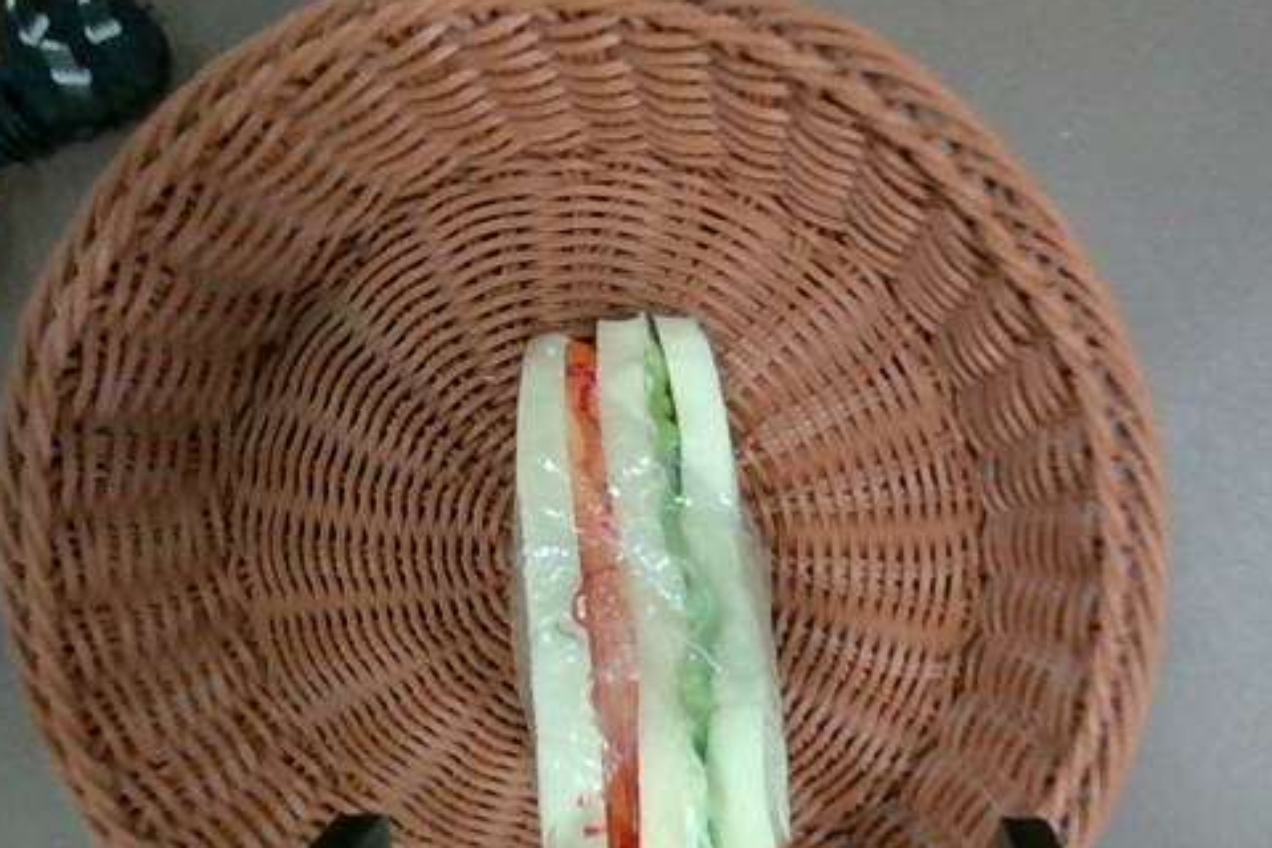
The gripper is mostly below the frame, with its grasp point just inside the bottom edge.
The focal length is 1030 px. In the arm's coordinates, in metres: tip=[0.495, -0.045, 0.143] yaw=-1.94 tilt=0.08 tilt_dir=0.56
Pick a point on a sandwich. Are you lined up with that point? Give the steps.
Sandwich: at (645, 605)
Where the gripper would land: (724, 759)
Offset right in the image ≈ -0.018 m
Offset up in the image ≈ 0.026 m
Image right, in the arm's axes = (cos(yaw), sin(yaw)) = (cos(-1.94), sin(-1.94)) = (-0.361, -0.933)
Image up, in the arm's axes = (-sin(yaw), cos(yaw)) = (0.933, -0.361)
Move = offset right × image right + offset up × image up = -0.018 × (-0.361, -0.933) + 0.026 × (0.933, -0.361) = (0.031, 0.007) m
Target = tip + move = (0.495, -0.045) + (0.031, 0.007) = (0.526, -0.038) m
Length of the move = √(0.031² + 0.007²) = 0.032 m
Lined up (within 0.02 m)? 0.032 ≥ 0.02, so no
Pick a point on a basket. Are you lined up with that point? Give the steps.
Basket: at (473, 155)
Where the gripper would land: (724, 759)
Offset right in the image ≈ -0.075 m
Offset up in the image ≈ 0.133 m
Image right, in the arm's axes = (cos(yaw), sin(yaw)) = (cos(-1.94), sin(-1.94)) = (-0.361, -0.933)
Image up, in the arm's axes = (-sin(yaw), cos(yaw)) = (0.933, -0.361)
Move = offset right × image right + offset up × image up = -0.075 × (-0.361, -0.933) + 0.133 × (0.933, -0.361) = (0.151, 0.022) m
Target = tip + move = (0.495, -0.045) + (0.151, 0.022) = (0.646, -0.023) m
Length of the move = √(0.151² + 0.022²) = 0.153 m
Lined up (within 0.02 m)? 0.153 ≥ 0.02, so no
